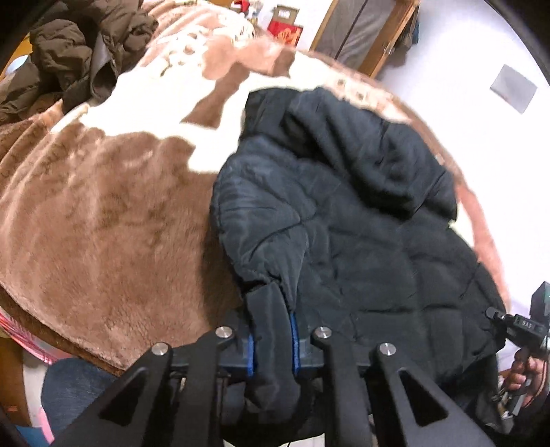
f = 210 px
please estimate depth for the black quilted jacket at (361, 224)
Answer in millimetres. About 242 mm.
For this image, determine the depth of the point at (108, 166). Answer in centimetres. About 20.1 cm.
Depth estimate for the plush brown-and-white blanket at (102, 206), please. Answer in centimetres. About 16.8 cm.
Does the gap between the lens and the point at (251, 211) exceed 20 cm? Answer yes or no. No.
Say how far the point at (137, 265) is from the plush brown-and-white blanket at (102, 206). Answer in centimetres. About 8.6 cm.
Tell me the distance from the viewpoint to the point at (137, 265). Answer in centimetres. About 15.5 cm.
